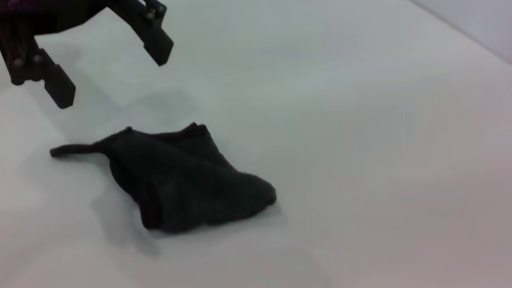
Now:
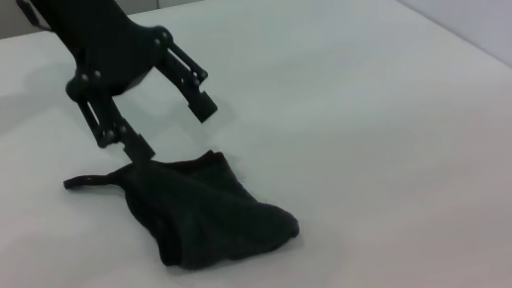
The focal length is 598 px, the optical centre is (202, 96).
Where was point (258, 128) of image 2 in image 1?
[242, 102]
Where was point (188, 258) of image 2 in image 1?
[168, 222]
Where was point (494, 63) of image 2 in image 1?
[473, 45]
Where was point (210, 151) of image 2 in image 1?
[194, 124]
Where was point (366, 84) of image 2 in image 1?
[348, 63]
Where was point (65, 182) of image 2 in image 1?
[51, 150]
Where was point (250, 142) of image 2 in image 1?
[232, 115]
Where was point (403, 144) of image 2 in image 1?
[381, 120]
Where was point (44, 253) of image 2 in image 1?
[28, 217]
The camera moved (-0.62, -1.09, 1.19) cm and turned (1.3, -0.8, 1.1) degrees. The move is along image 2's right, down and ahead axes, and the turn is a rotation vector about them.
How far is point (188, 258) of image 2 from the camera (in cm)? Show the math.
Same point in image 1: (168, 222)
Lens distortion: small
With the camera's turn undone = (168, 222) rotated by (-1.3, 0.8, -1.1) degrees = (179, 237)
Shift in y = 237 - 258 = -21 px
Pixels from centre = 237 - 96 = 141 px
Depth = (focal length * move down - pixels from centre * move ahead) / shift = (598 * (-1.09) - 141 * 1.19) / (-21) = (-651.82 - 167.79) / (-21) = -819.61 / (-21) = 39.0 cm
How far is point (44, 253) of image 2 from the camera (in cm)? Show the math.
Same point in image 1: (28, 217)
Lens distortion: small
With the camera's turn undone = (28, 217) rotated by (-1.3, 0.8, -1.1) degrees = (39, 234)
Shift in y = 234 - 253 = -19 px
Pixels from centre = 234 - 96 = 138 px
Depth = (focal length * move down - pixels from centre * move ahead) / shift = (598 * (-1.09) - 138 * 1.19) / (-19) = (-651.82 - 164.22) / (-19) = -816.04 / (-19) = 42.9 cm
